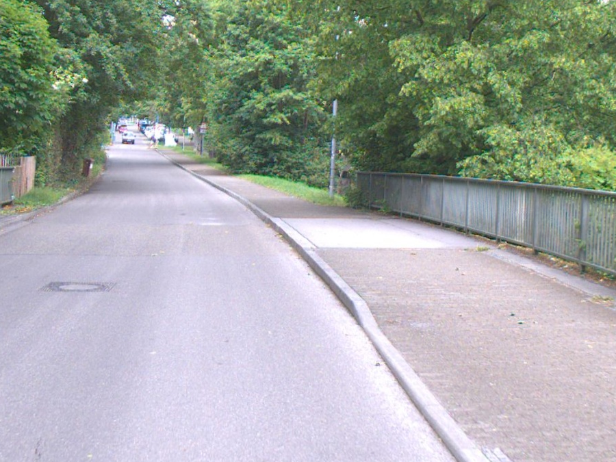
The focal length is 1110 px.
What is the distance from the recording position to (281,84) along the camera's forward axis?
62.2 meters

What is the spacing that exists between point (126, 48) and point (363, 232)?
21471mm

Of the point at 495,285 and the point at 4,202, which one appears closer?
the point at 495,285

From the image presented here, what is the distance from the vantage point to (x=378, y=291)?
37.6ft

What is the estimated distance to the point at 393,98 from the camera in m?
24.5

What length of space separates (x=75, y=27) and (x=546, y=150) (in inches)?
873

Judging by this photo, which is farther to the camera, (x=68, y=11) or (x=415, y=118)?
(x=68, y=11)

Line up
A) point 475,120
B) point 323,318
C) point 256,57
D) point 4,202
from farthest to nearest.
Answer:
point 256,57 > point 4,202 > point 475,120 > point 323,318

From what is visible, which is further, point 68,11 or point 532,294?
point 68,11

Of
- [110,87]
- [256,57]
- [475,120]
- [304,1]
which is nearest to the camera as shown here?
[475,120]

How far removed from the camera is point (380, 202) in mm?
28955

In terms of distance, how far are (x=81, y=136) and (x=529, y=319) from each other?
37935 mm

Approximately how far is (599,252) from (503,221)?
14.7 ft

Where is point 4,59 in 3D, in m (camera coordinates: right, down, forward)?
(-7.67, -4.11, 27.44)

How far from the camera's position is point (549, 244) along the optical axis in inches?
605

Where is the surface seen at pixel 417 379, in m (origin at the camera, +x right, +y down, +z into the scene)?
(0.74, 0.96, 7.61)

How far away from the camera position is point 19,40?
28.0 metres

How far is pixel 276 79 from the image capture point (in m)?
62.1

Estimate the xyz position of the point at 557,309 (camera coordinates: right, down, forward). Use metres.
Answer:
(2.32, 0.70, 10.46)

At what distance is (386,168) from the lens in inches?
1164

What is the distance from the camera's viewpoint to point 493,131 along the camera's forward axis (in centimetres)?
2118

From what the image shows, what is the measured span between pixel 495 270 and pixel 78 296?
16.9 feet

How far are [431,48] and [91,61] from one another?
19.1m
